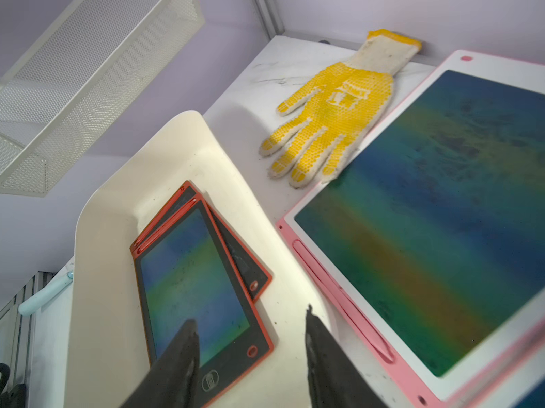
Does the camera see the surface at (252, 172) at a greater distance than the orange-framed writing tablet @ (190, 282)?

Yes.

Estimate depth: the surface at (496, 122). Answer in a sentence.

The photo places the surface at (496, 122) at a depth of 9.3 inches.

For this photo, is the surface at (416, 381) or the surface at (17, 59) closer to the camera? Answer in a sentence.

In this photo, of the surface at (416, 381) and the surface at (17, 59), the one closer to the camera is the surface at (416, 381).

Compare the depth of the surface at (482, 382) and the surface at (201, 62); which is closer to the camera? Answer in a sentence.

Of the surface at (482, 382) and the surface at (201, 62), the one in front from the camera's view is the surface at (482, 382).

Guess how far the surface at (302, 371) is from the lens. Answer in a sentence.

Measured from the camera, the surface at (302, 371) is 8.4 inches away.

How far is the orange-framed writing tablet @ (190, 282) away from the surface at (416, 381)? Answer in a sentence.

The surface at (416, 381) lies at a distance from the orange-framed writing tablet @ (190, 282) of about 9.1 inches.

